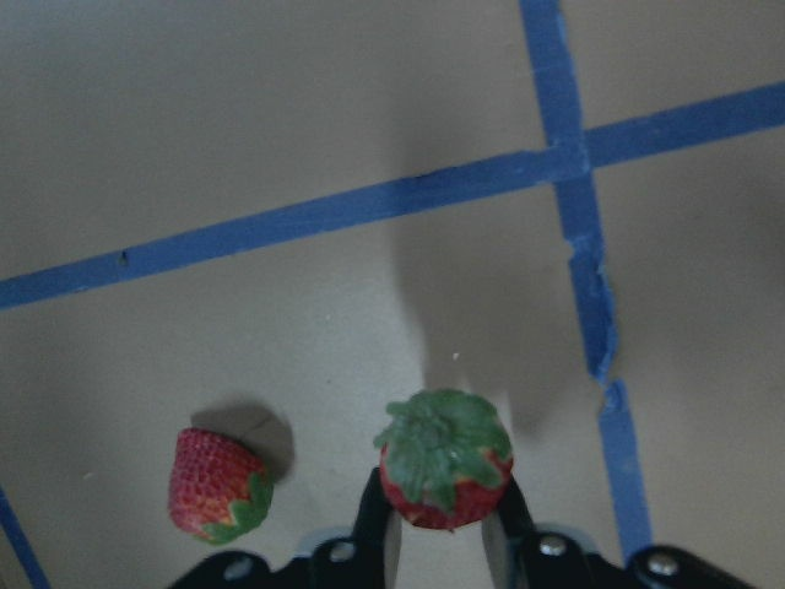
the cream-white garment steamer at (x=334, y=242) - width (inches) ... not in view
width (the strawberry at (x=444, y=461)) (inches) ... 1.3
